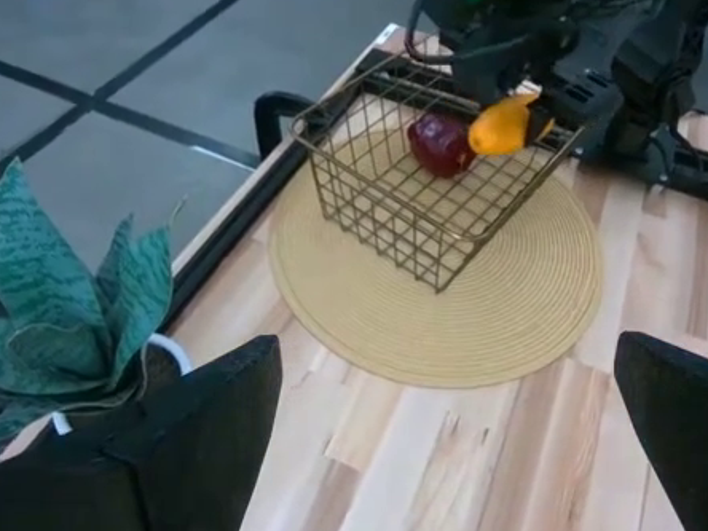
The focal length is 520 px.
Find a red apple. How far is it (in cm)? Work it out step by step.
Pixel: (442, 144)
Opposite edges: (432, 110), (448, 175)
Span in the image = sqrt((448 - 432)^2 + (175 - 110)^2) = 67 px
Physical span ≈ 8.0 cm
Depth = focal length * physical span / span in the image = 520 * 8.0 / 67 = 62.1 cm
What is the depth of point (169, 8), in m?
2.58
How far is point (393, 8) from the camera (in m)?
2.73
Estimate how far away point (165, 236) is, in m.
0.28
